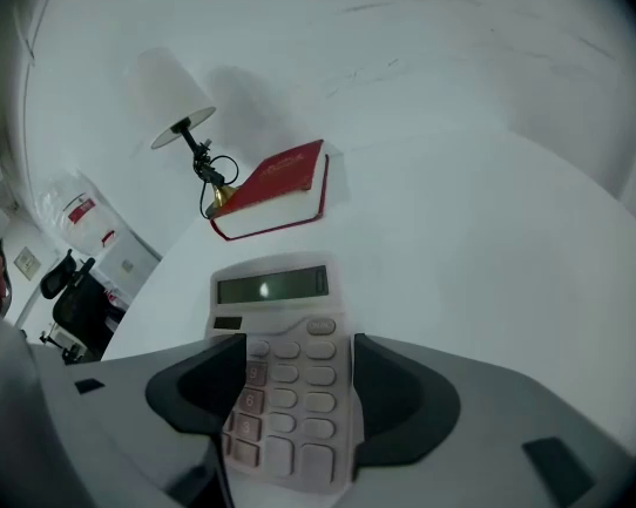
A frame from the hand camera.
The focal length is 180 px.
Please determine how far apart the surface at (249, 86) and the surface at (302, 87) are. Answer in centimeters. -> 12.2
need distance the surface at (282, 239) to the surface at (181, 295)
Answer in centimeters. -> 18.2
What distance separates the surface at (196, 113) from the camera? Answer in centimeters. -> 21.9
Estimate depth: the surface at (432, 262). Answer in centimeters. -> 14.9
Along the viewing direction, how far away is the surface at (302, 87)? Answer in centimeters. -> 28.9
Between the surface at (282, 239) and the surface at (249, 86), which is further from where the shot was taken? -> surface at (249, 86)
